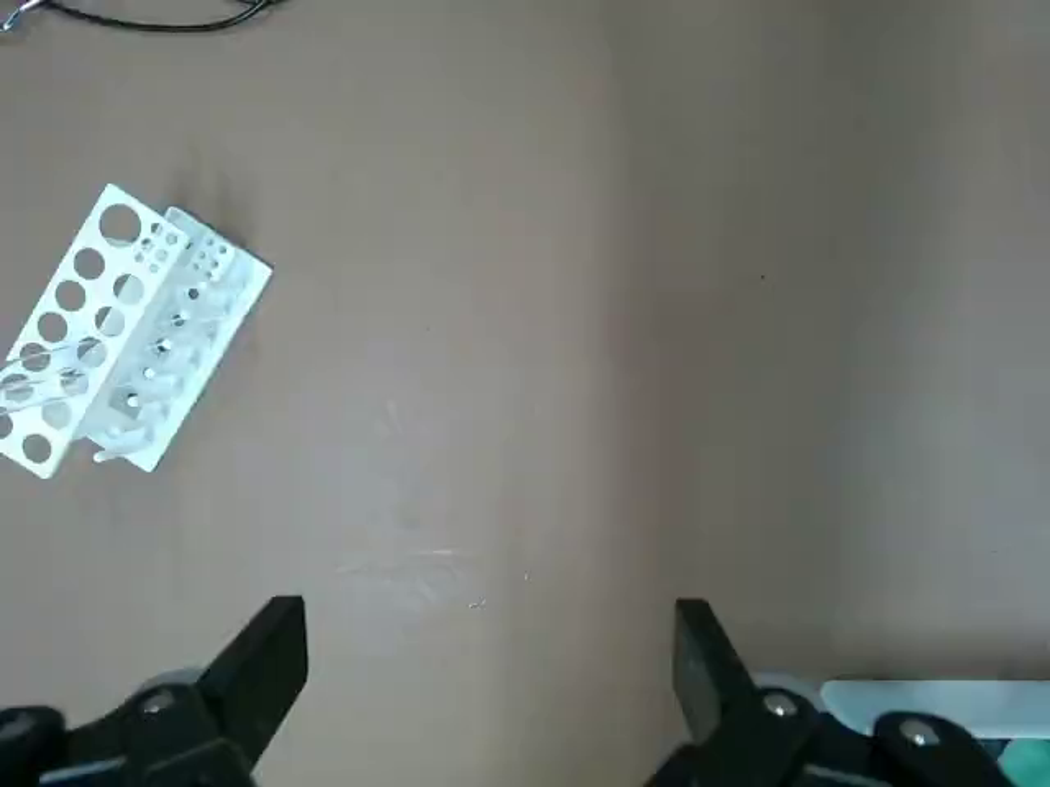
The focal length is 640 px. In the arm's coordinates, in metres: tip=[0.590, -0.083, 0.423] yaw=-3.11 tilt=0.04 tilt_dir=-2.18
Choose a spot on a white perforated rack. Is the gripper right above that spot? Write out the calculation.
White perforated rack: pixel (151, 294)
Where the gripper would land: (516, 413)
Gap right in the image ≈ -0.266 m
Gap up in the image ≈ 0.101 m
Image right, in the arm's axes = (cos(yaw), sin(yaw)) = (cos(-3.11), sin(-3.11)) = (-1.000, -0.032)
Image up, in the arm's axes = (-sin(yaw), cos(yaw)) = (0.032, -1.000)
Move = gap right × image right + gap up × image up = -0.266 × (-1.000, -0.032) + 0.101 × (0.032, -1.000) = (0.269, -0.092) m
Target = tip + move = (0.590, -0.083) + (0.269, -0.092) = (0.859, -0.175) m
Length of the move = √(0.269² + (-0.092)²) = 0.284 m
Lined up (within 0.02 m)? 0.284 ≥ 0.02, so no
